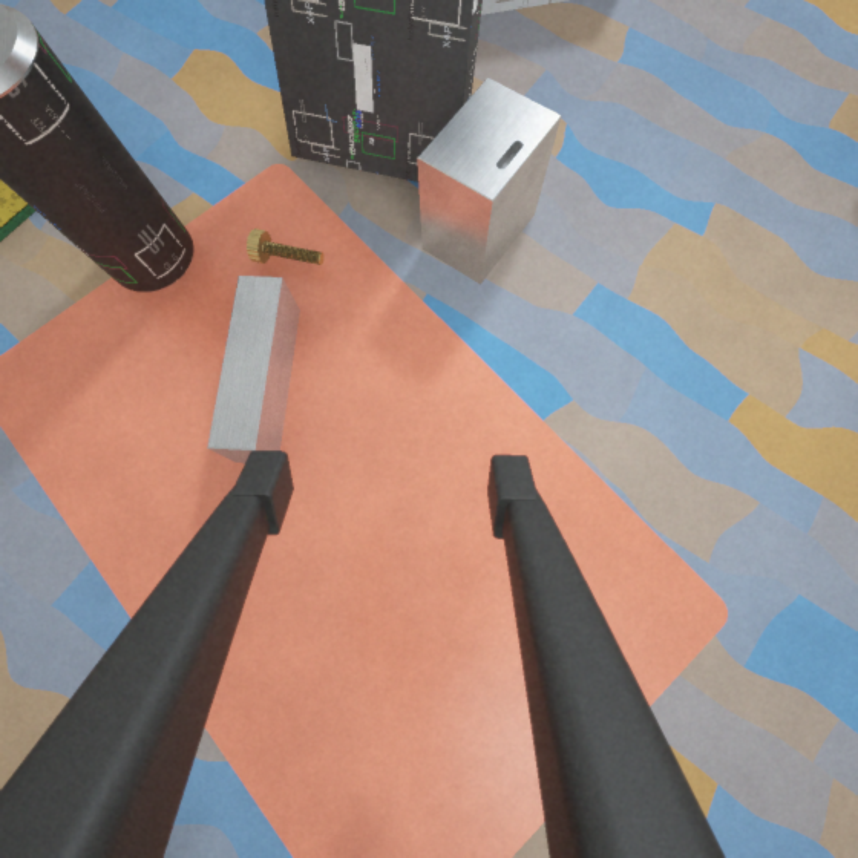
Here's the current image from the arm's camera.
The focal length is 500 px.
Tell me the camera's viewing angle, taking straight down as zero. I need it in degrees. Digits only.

15

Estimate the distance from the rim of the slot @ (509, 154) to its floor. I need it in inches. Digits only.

0.3

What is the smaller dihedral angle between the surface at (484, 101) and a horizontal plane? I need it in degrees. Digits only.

0

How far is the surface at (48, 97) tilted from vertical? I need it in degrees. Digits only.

0

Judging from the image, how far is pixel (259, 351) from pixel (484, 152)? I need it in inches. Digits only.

5.8

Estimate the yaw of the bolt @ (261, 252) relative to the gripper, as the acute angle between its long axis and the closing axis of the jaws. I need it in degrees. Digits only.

13

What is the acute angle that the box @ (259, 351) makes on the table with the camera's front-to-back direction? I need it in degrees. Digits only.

8

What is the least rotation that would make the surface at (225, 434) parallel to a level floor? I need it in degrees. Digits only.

0

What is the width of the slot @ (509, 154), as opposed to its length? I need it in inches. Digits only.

0.2

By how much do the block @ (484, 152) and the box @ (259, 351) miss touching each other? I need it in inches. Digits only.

3.3

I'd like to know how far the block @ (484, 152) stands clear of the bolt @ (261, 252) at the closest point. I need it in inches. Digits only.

2.4

